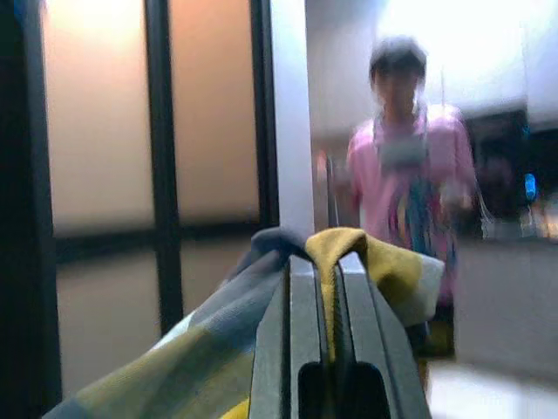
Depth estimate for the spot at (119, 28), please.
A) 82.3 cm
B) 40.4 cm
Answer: A)
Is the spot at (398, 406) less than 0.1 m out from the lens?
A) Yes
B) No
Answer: A)
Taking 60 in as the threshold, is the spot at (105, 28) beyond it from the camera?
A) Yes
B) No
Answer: B)
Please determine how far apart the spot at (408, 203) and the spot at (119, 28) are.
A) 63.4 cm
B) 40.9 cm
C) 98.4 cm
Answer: C)
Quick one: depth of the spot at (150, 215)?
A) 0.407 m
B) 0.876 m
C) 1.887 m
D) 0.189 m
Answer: B)
